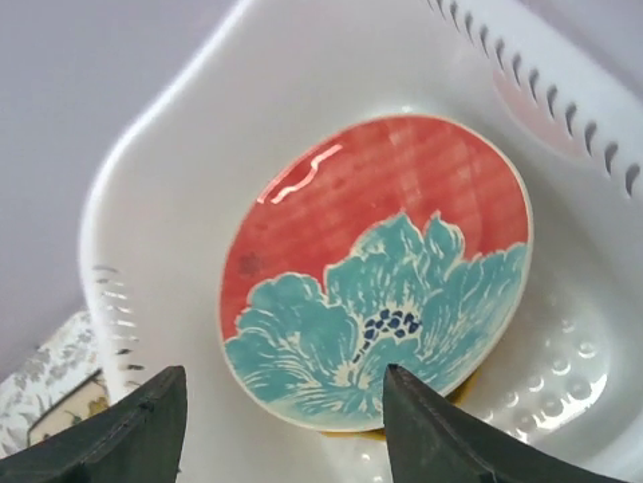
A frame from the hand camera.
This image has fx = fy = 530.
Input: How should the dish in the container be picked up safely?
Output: Grip it gently by the rim and lift it slowly, since it may chip or break if dropped.
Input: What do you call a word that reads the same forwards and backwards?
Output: a palindrome
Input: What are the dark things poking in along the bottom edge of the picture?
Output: They look like the two black fingers of the gripper.
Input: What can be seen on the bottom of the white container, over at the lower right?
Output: small round dots
Input: Looking at the picture, what's the actual width of the red-and-teal round plate at (377, 293), in metres? A rough figure will do. Leave out the unit.
Output: 0.21
